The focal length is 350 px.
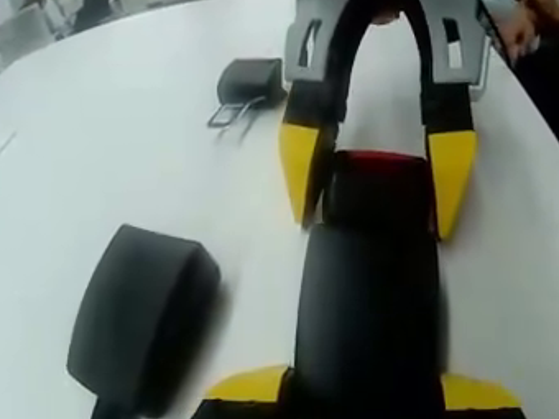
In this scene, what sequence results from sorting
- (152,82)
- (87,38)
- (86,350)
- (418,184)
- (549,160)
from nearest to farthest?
1. (86,350)
2. (418,184)
3. (549,160)
4. (152,82)
5. (87,38)

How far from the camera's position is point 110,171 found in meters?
0.242

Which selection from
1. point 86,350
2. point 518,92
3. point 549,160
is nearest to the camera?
point 86,350

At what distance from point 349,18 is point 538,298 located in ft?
0.555

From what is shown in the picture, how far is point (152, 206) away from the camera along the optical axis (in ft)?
0.681

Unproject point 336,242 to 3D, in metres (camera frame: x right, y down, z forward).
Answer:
(0.020, 0.012, 0.125)

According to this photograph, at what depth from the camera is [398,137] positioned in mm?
220

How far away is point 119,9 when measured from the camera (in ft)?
11.003

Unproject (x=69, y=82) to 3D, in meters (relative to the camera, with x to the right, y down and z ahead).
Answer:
(-0.317, -0.178, 0.422)

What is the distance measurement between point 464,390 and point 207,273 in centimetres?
11.0

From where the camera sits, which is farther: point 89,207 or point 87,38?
point 87,38

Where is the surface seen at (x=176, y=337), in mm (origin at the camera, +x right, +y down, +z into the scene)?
(-43, 51, 131)

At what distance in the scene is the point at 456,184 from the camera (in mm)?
137

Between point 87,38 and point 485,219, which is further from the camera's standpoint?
point 87,38

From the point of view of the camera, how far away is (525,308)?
0.408 feet

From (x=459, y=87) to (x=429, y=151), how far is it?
33 mm

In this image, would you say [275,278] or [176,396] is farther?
[275,278]

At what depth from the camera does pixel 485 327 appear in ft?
0.405

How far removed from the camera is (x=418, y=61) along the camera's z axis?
0.302 metres

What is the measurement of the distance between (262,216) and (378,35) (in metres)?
0.297

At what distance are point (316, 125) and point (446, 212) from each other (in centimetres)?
7.3

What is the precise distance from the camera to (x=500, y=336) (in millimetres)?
119

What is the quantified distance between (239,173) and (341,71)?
3.45 inches
